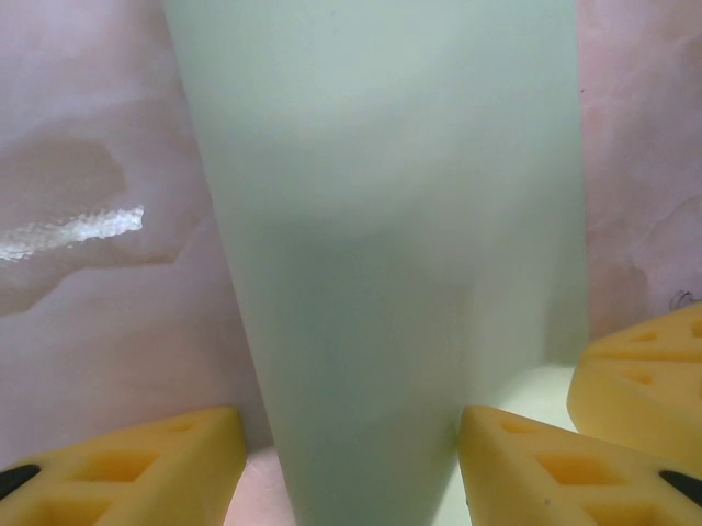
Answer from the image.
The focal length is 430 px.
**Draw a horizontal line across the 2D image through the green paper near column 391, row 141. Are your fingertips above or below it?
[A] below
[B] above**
A

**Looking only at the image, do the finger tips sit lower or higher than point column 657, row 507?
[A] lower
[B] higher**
B

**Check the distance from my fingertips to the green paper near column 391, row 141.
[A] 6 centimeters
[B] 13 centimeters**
A

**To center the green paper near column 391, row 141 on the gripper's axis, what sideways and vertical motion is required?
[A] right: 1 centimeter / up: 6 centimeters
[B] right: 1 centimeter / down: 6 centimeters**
A

